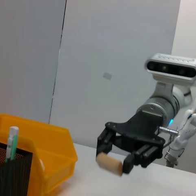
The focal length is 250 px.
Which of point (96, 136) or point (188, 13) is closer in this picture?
point (96, 136)

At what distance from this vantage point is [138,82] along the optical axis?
0.89 m

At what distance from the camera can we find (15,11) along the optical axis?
66.4cm

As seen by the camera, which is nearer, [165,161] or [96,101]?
[96,101]

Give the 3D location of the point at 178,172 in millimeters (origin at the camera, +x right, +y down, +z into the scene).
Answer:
(246, 229, 777)

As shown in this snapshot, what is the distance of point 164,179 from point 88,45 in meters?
0.52

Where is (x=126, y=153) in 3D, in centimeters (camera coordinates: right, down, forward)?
(10.1, 19.7, 89.7)

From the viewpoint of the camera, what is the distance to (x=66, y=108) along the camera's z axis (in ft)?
3.11

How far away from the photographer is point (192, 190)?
2.145 ft

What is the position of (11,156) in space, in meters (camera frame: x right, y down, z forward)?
(-0.139, 0.095, 0.398)

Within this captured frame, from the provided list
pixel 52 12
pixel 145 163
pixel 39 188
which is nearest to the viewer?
pixel 145 163

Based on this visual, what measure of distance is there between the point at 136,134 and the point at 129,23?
0.57 m

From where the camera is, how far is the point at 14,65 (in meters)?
0.69

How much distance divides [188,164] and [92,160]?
83.59 inches

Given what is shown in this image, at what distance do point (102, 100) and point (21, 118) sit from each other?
379 mm

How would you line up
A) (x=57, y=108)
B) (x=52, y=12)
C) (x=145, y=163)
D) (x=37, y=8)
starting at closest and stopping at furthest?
(x=145, y=163) → (x=37, y=8) → (x=52, y=12) → (x=57, y=108)

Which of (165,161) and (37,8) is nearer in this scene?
(37,8)

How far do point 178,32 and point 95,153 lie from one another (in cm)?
216.4

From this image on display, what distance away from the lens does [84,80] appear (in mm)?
929

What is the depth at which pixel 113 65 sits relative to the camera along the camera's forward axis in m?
0.91

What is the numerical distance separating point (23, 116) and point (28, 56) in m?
0.19

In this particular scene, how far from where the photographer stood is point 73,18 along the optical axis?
36.66 inches

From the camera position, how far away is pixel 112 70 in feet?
2.97
